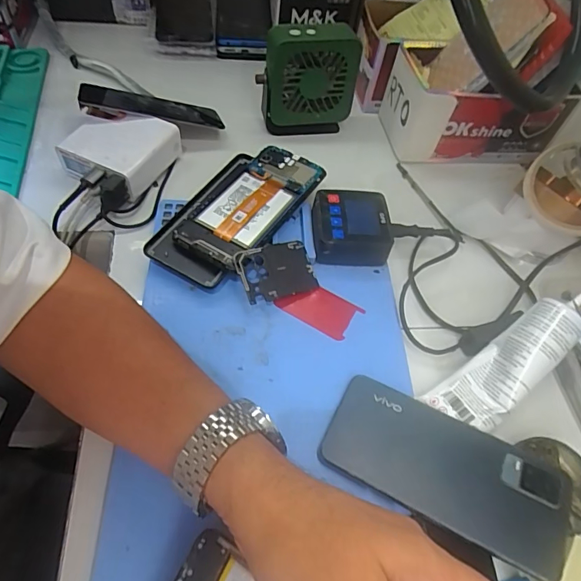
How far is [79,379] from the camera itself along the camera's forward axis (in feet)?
0.88

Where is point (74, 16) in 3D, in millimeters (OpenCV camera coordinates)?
(-326, -414, 648)

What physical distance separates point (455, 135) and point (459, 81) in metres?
0.06

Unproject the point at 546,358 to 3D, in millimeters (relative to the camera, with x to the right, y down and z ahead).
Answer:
(190, 50, 339)

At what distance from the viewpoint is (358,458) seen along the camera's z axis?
0.32 meters

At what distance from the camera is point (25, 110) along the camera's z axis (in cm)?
49.8

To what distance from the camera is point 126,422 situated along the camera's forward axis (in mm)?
262

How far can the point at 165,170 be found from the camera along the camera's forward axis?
461 millimetres

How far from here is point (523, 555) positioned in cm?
28.5

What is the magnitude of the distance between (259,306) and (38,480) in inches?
12.63

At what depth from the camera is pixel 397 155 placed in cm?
51.3

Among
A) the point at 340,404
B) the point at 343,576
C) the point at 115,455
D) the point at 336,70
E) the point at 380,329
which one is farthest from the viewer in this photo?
the point at 336,70

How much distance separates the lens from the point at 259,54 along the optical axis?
591mm

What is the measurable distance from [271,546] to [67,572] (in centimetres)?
16.3

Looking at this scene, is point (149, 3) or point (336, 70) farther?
point (149, 3)

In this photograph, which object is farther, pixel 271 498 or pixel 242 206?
pixel 242 206

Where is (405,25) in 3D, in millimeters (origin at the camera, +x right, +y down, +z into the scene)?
(138, -318, 527)

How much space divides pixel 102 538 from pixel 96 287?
15.8 centimetres

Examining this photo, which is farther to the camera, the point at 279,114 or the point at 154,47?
the point at 154,47

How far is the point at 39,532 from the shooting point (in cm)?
42.6

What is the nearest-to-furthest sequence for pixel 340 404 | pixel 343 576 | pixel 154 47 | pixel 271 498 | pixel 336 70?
pixel 343 576 < pixel 271 498 < pixel 340 404 < pixel 336 70 < pixel 154 47

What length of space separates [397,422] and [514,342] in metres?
0.12

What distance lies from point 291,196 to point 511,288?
22.8 centimetres
